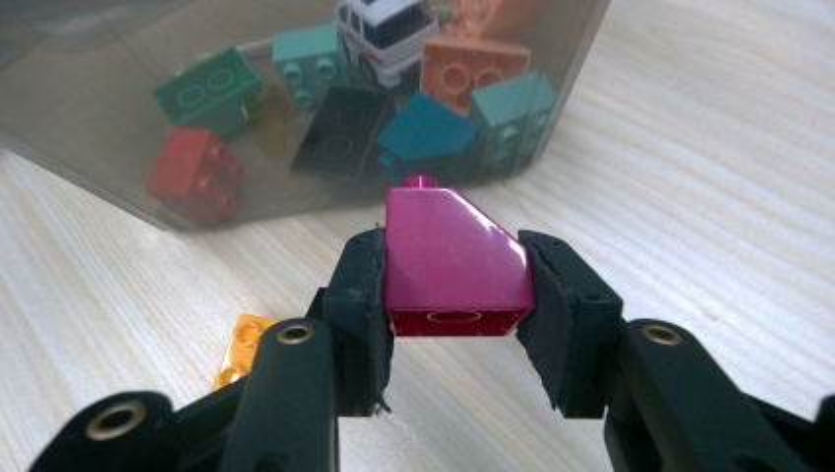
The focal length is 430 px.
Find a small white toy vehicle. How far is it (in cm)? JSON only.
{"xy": [381, 34], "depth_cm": 11.1}
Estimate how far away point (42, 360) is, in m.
0.184
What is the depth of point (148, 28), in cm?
9.7
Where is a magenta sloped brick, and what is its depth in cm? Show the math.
Position in the image: (451, 264)
Edge pixels: (386, 256), (528, 256)
Span in pixels = 528 − 386 = 142 px
Physical span ≈ 3.0 cm
Distance from the camera = focal length × physical span ÷ span in pixels = 430 × 3.0 ÷ 142 = 9.1 cm
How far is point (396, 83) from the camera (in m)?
0.130
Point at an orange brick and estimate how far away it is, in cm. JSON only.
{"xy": [243, 345], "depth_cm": 15.5}
